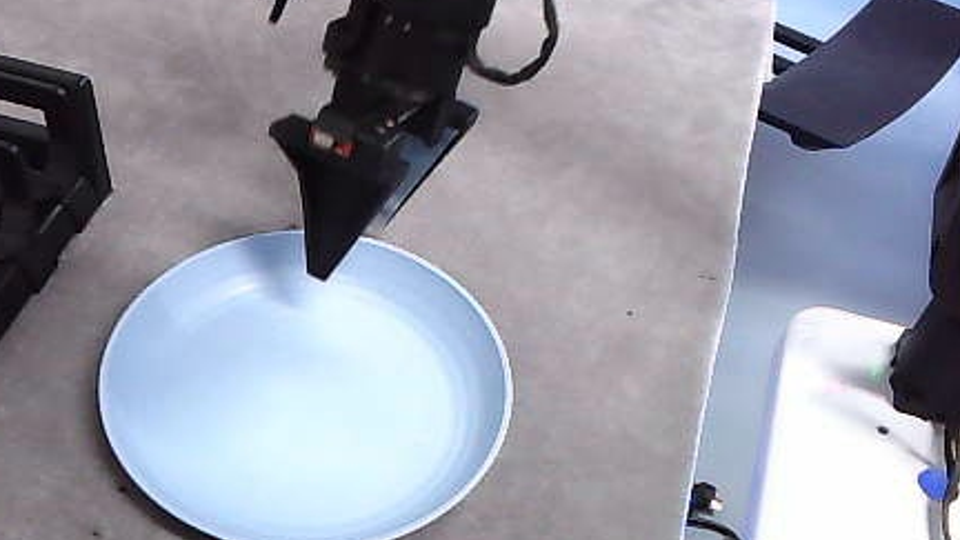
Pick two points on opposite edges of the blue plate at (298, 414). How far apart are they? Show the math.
True span ≈ 19.9 cm
Edge pixels: (101, 392), (510, 392)
Apparent span = 510 − 101 = 409 px
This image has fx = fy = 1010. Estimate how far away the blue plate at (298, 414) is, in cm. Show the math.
Distance from the camera = focal length × true span ÷ apparent span = 1010 × 19.9 ÷ 409 = 49.1 cm
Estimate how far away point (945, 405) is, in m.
0.521
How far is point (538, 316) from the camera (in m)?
0.557
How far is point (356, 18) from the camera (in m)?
0.452
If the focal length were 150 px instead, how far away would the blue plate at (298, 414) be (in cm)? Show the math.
Distance from the camera = focal length × true span ÷ apparent span = 150 × 19.9 ÷ 409 = 7.3 cm
